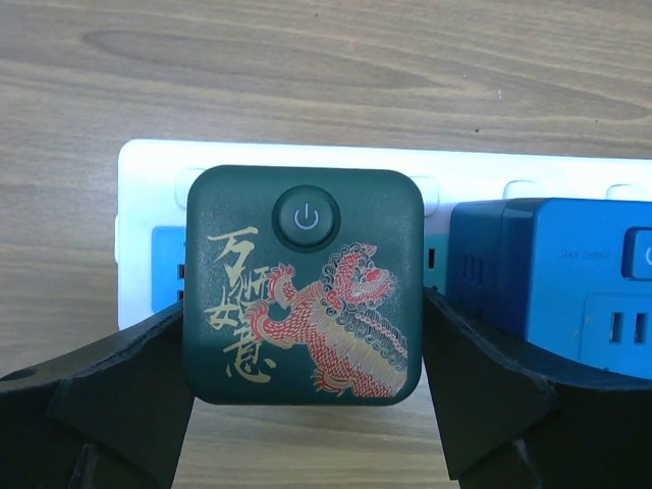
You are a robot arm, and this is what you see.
Prompt: In centimetres, what is the displacement from the camera's optical center to the dark green square plug? Use the axes x right, y up, z forward.
Response: (-0.6, -0.9, 9.3)

Prompt: Please provide the camera-relative position of the white power strip as an (x, y, z) triple in centimetres, using the convention x right, y up, z forward.
Response: (-0.9, 4.0, 16.9)

